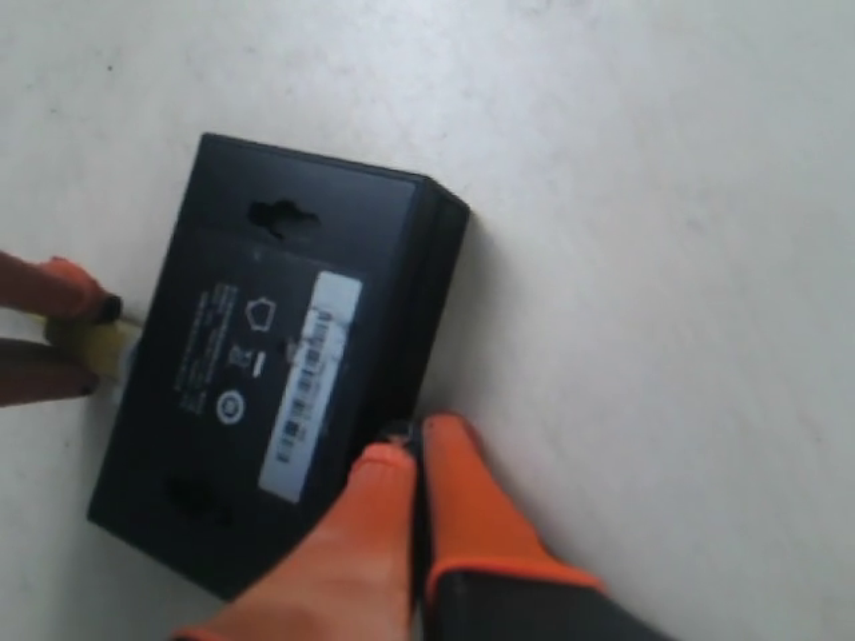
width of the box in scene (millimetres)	53
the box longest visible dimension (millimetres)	78
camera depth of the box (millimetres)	112
